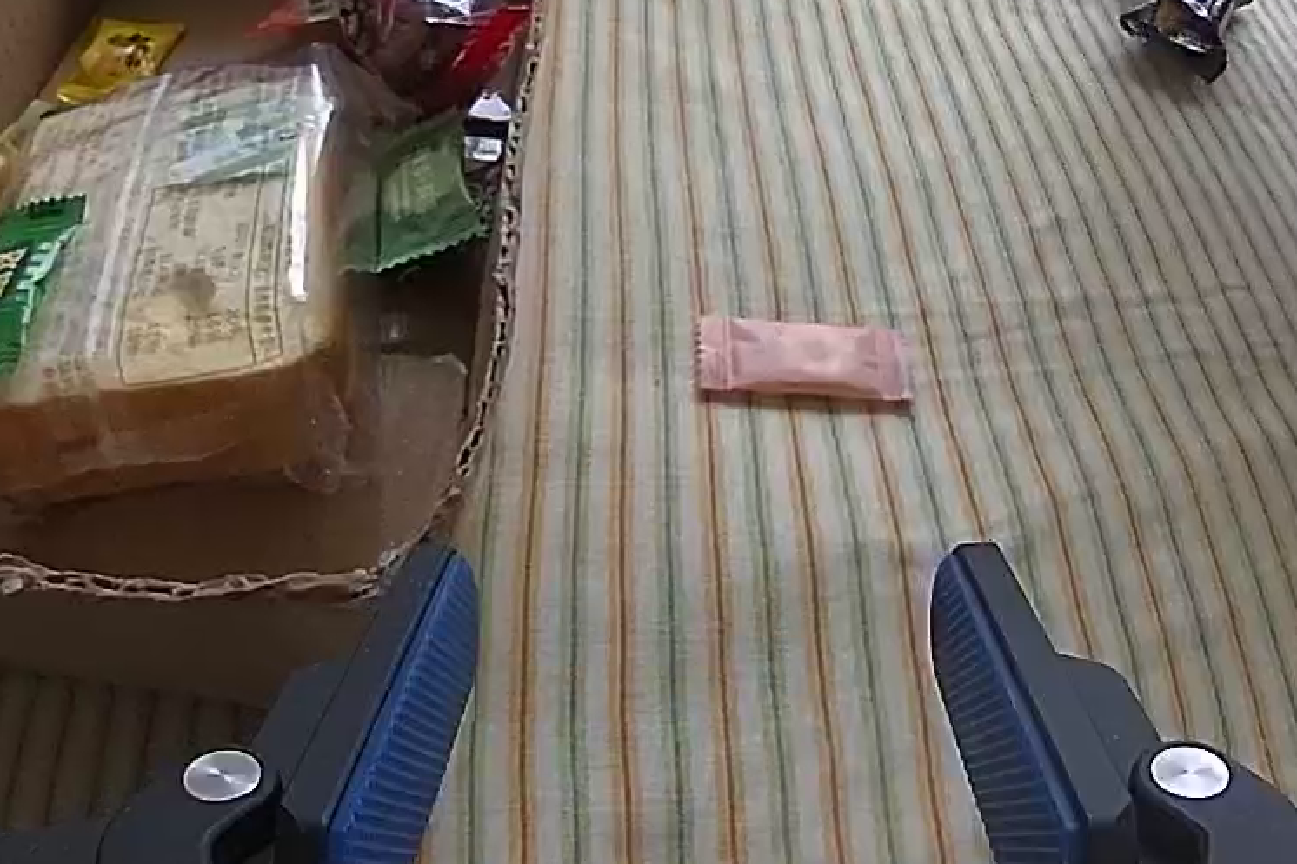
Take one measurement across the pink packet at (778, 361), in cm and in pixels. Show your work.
True size ~ 5.0 cm
Edges: (697, 356), (908, 370)
Size in pixels = sqrt((908 - 697)**2 + (370 - 356)**2) = 211 px
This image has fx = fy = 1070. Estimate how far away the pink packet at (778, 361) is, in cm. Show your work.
Distance = focal length * true size / size in pixels = 1070 * 5.0 / 211 = 25.4 cm
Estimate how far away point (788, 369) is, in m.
0.243
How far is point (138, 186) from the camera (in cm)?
20.6
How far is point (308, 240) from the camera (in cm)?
20.5
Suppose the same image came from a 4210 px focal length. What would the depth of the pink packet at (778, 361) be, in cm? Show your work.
Distance = focal length * true size / size in pixels = 4210 * 5.0 / 211 = 99.8 cm
